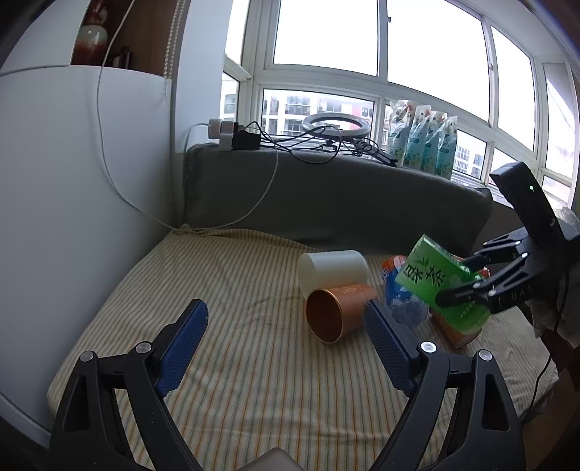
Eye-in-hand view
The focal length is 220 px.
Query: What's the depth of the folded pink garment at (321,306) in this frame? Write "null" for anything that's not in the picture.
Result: null
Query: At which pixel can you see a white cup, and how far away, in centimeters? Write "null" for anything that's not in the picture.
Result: (332,270), 30.7 centimetres
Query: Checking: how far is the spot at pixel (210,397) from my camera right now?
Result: ~18.3 centimetres.
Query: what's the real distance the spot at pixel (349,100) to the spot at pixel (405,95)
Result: ~33.9 centimetres.
